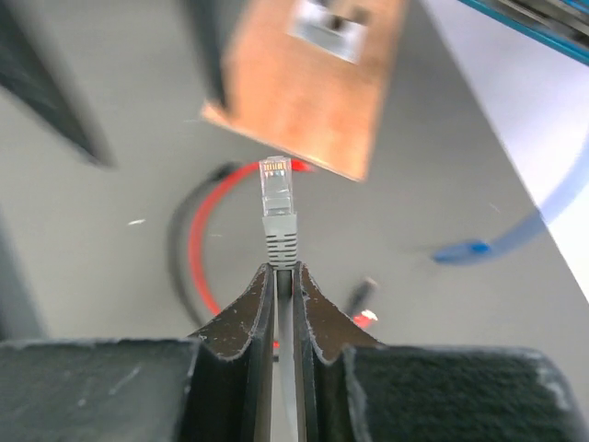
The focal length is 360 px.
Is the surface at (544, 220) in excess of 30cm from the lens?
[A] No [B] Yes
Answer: B
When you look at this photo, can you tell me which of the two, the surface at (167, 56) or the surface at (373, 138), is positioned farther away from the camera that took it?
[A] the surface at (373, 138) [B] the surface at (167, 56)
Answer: A
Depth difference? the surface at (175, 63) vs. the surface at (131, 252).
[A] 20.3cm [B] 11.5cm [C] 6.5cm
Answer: C
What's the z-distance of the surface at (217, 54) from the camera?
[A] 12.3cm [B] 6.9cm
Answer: A
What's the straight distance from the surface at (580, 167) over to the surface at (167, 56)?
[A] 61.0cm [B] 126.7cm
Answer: A
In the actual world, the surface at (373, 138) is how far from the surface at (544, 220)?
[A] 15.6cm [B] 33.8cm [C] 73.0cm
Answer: B
